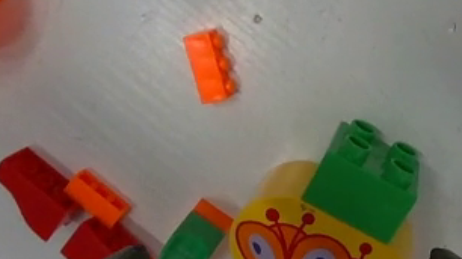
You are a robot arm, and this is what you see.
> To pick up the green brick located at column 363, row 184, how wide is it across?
0.031 metres
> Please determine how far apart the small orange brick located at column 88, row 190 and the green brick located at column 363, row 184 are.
0.114 metres
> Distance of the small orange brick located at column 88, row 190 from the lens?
0.233 metres
